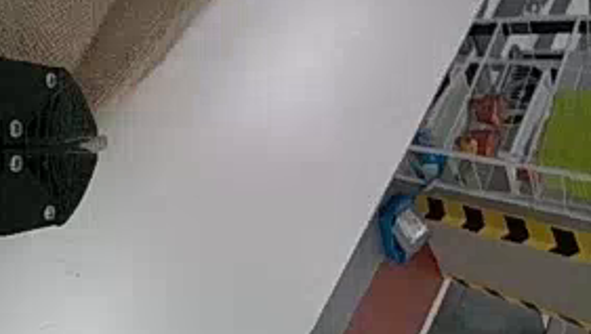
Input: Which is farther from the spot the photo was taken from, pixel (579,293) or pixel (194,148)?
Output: pixel (579,293)
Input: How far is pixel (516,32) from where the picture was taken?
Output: roughly 7.2 feet
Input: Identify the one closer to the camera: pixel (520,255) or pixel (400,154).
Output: pixel (400,154)
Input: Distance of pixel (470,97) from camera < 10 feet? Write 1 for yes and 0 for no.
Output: 1
